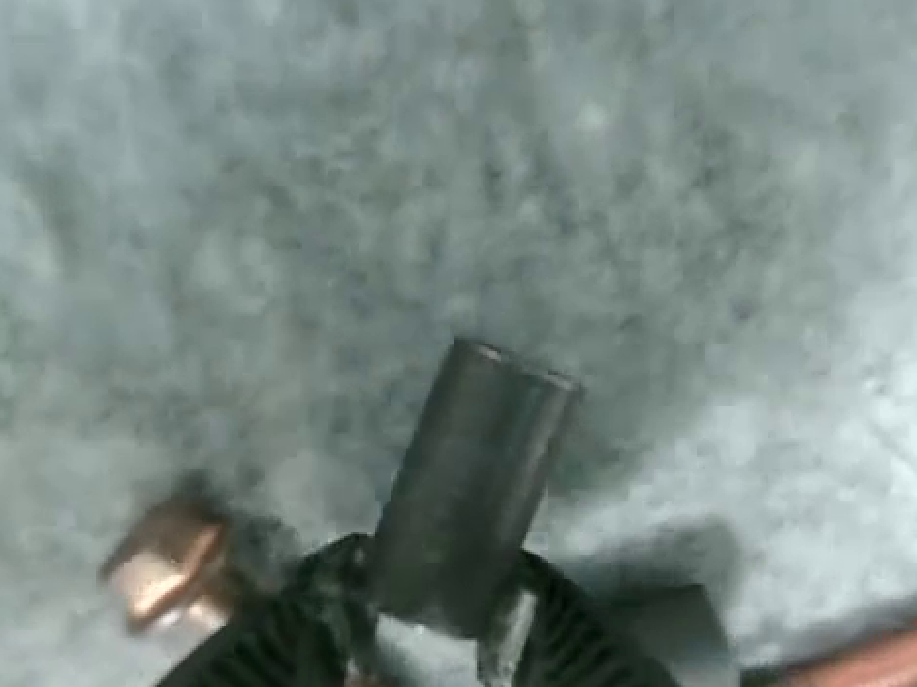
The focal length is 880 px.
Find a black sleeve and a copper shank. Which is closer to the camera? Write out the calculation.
Black sleeve: pixel (470, 477), depth ≈ 10.7 cm
Copper shank: pixel (857, 680), depth ≈ 13.8 cm
Comparison: 10.7 < 13.8
Closer to the camera: black sleeve
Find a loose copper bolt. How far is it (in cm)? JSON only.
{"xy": [175, 564], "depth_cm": 11.3}
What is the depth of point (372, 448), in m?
0.125
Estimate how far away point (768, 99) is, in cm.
11.6
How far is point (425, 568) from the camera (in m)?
0.109
